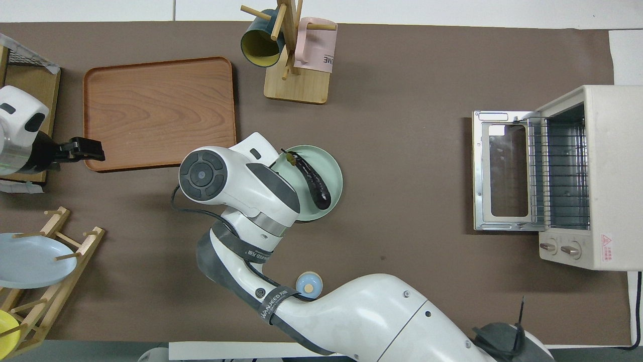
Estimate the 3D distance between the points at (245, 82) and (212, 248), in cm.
51.8
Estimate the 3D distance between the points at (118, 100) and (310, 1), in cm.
55.0
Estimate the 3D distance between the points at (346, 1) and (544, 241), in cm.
76.2
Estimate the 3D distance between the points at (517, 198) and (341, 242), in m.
0.45
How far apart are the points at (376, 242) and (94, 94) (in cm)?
79.8
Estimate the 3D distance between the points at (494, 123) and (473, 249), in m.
0.31
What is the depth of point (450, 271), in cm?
83.9
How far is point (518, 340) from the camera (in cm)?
40.3
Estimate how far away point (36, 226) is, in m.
0.84
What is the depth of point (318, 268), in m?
0.83
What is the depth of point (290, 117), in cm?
86.9
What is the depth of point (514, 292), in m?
0.83
